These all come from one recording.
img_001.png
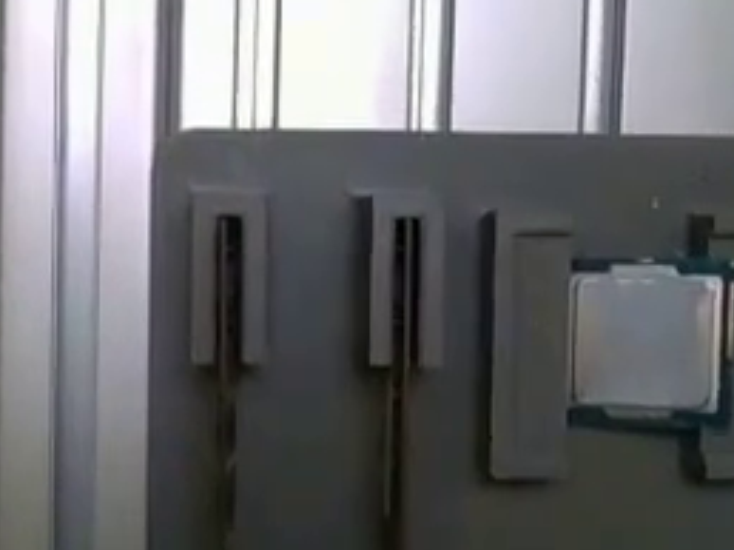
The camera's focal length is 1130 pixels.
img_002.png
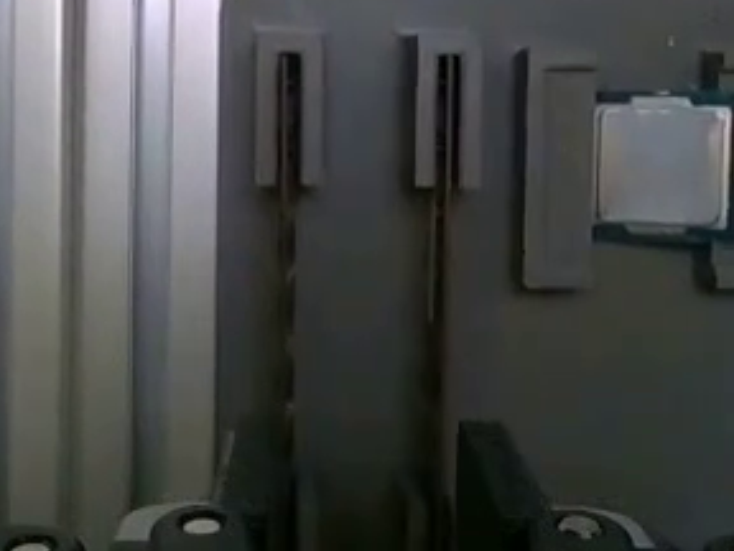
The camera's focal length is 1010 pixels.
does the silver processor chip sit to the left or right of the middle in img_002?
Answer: right
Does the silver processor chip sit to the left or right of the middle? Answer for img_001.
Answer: right
